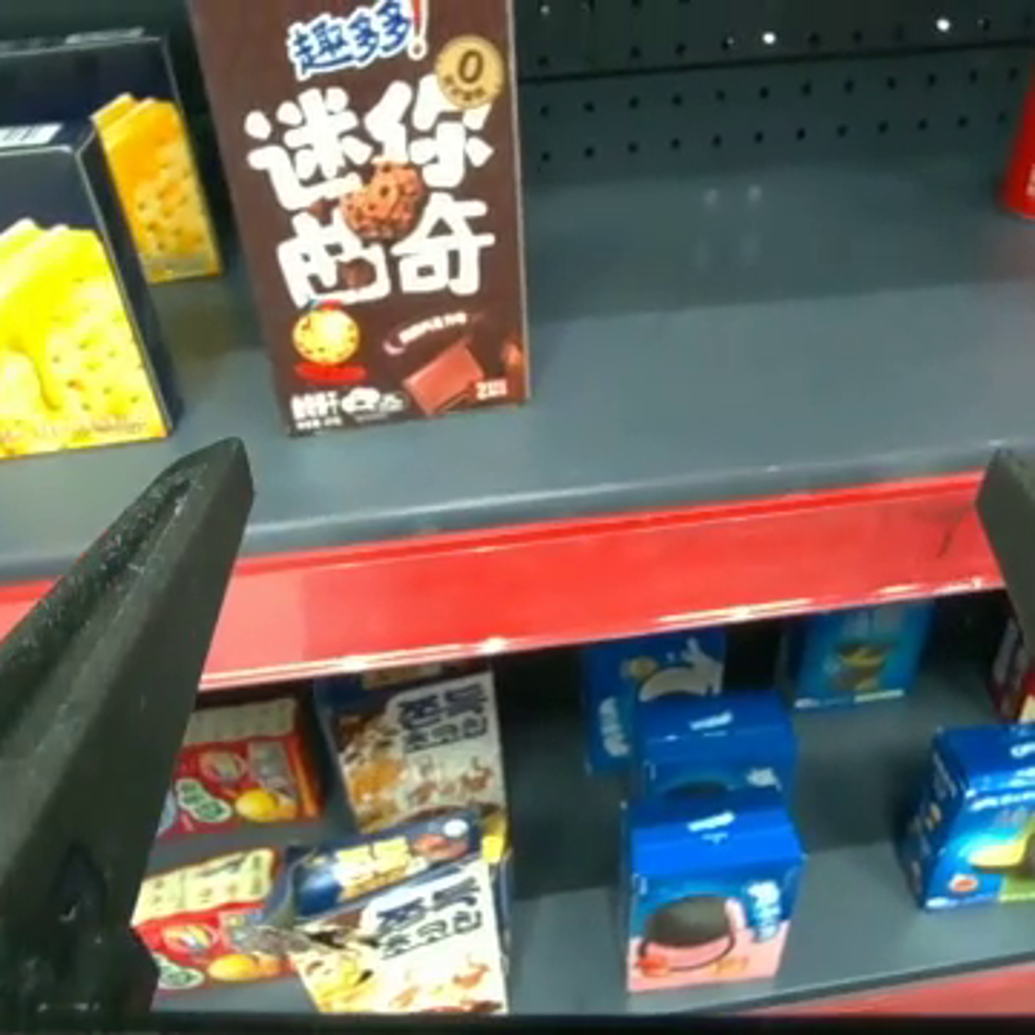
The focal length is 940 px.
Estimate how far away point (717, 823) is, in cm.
51.0
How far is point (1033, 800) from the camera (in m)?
0.544
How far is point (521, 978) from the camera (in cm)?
56.9
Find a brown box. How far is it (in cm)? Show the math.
Position in the image: (357, 84)
Opposite edges: (236, 217), (518, 201)
Span in pixels = √((518 − 236)² + (217 − 201)²) = 282 px
Real span ≈ 8.5 cm
Depth = focal length × real span ÷ span in pixels = 940 × 8.5 ÷ 282 = 28.3 cm
